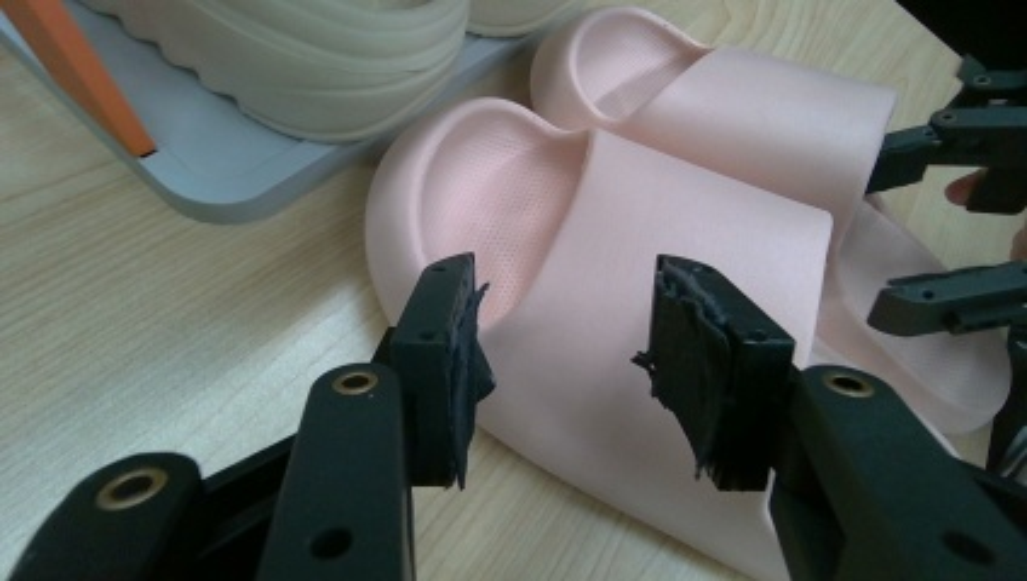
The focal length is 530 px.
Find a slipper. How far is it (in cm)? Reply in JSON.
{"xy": [551, 257], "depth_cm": 14.5}
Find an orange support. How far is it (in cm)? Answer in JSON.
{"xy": [105, 105], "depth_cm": 15.0}
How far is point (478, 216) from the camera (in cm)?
17.5
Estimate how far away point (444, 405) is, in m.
0.078
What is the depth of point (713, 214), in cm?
14.8
